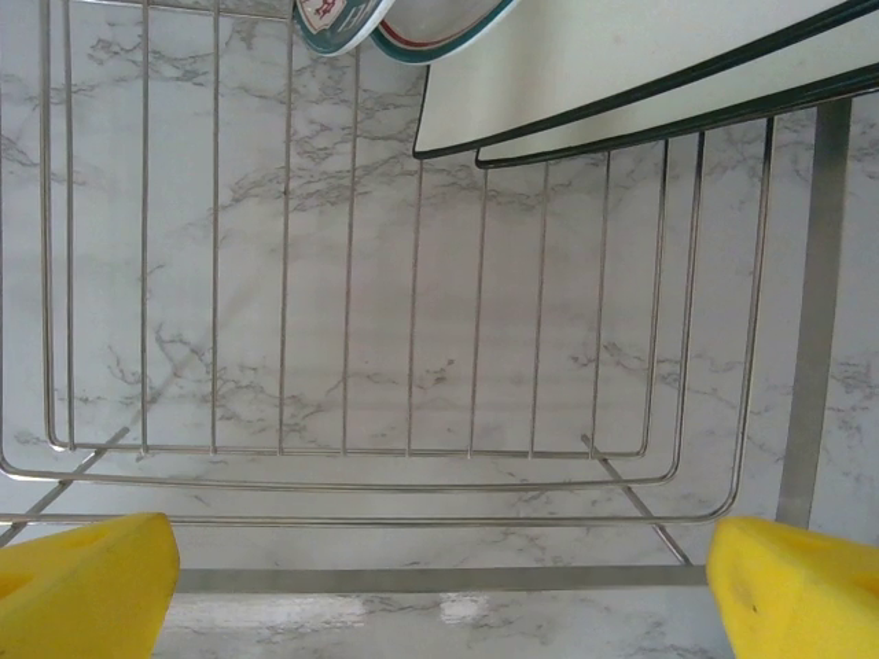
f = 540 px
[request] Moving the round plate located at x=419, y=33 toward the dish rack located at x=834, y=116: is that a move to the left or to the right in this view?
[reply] right
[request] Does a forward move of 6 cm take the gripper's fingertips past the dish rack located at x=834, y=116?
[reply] Nope.
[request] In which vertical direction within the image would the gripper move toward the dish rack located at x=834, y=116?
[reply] up
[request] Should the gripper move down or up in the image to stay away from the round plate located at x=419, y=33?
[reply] down
